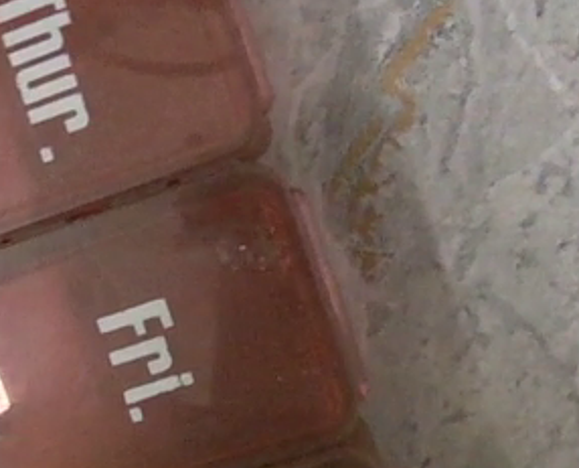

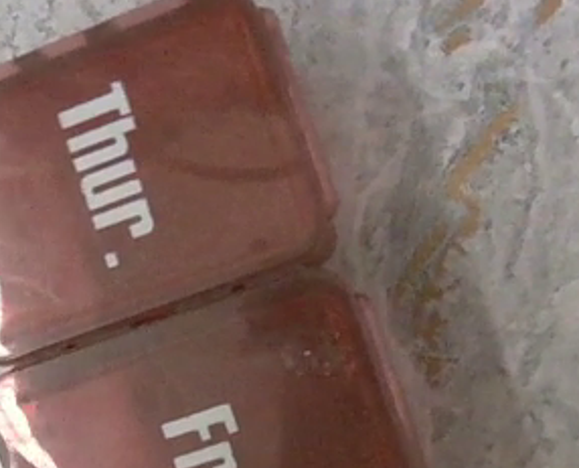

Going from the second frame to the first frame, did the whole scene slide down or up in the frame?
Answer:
up
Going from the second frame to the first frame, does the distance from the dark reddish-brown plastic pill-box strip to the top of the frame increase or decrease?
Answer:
decrease
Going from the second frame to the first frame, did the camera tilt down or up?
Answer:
down
